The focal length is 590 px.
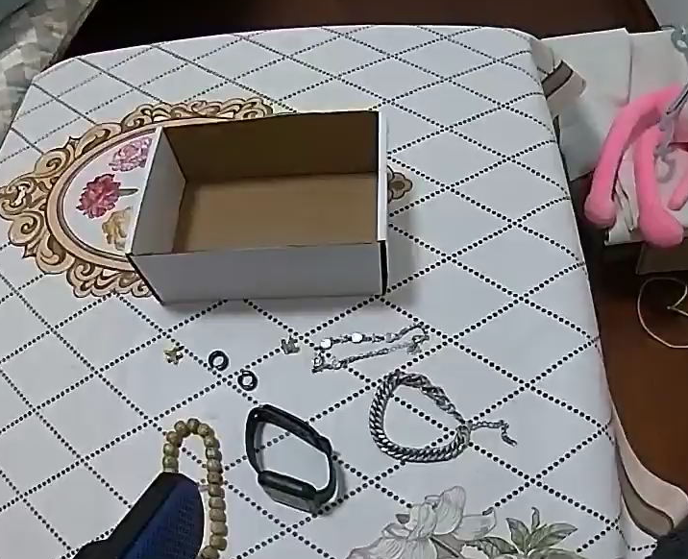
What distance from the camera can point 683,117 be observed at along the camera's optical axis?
0.772 metres

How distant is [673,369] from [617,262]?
0.205m

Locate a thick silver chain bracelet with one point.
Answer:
(423,418)

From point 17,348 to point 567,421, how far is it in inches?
17.18

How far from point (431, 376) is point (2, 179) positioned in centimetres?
47.4

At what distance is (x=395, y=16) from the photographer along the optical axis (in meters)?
1.295

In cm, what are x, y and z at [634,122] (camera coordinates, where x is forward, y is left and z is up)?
(80.4, -43.4, 24.7)

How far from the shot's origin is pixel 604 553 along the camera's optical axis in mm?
328

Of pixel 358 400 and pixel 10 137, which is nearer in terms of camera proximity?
pixel 358 400

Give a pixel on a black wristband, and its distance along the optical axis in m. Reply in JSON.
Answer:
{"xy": [293, 456], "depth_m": 0.385}

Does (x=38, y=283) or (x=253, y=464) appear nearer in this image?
(x=253, y=464)

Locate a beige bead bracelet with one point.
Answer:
(215, 492)

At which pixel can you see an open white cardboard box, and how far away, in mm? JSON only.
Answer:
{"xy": [264, 209], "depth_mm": 482}

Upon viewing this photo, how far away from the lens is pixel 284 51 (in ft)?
1.920

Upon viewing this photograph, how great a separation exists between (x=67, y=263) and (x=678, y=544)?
519mm

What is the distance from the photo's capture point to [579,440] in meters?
0.367

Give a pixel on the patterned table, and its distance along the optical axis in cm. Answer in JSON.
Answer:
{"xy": [72, 425], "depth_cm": 40.7}

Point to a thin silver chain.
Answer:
(370, 349)

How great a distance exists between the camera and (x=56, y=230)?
0.498 metres

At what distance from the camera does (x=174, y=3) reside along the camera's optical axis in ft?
4.596

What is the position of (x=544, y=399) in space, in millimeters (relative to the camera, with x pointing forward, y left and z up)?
(386, -137, -83)

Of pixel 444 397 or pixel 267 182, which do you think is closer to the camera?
pixel 444 397

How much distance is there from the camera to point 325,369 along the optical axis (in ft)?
1.357
